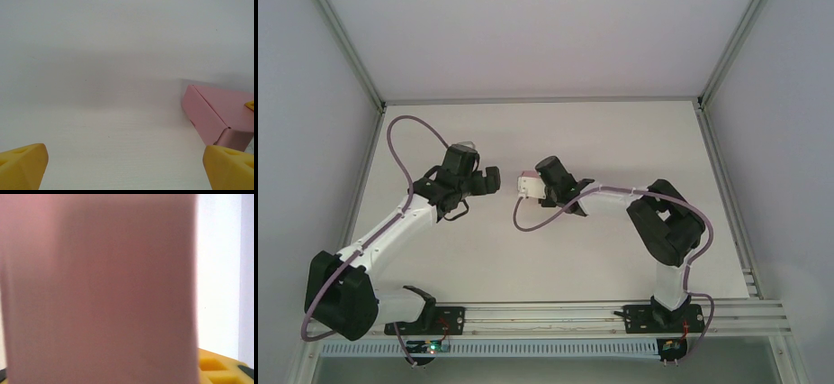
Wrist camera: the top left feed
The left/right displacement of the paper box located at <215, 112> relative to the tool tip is 95 mm to the right.
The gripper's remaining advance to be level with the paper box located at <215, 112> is 75 mm.
